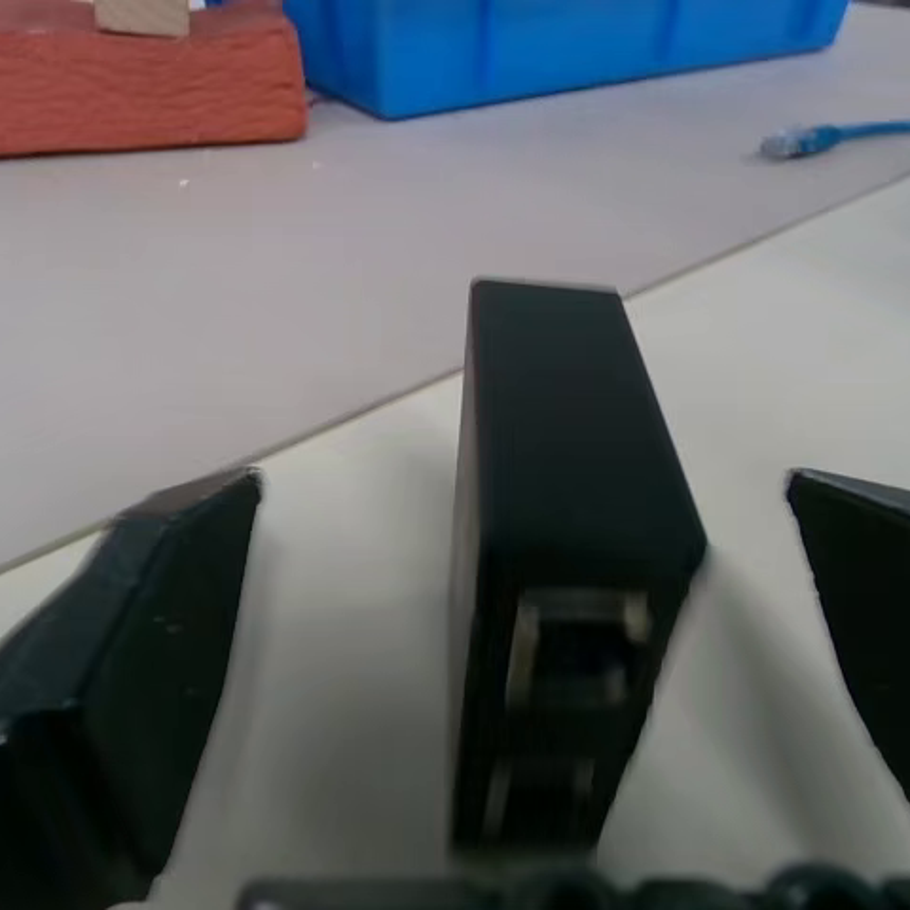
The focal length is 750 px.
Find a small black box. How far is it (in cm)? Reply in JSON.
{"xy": [564, 522], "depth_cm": 6.3}
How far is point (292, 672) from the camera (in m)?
0.107
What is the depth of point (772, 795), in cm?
9.6
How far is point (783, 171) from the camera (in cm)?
29.4
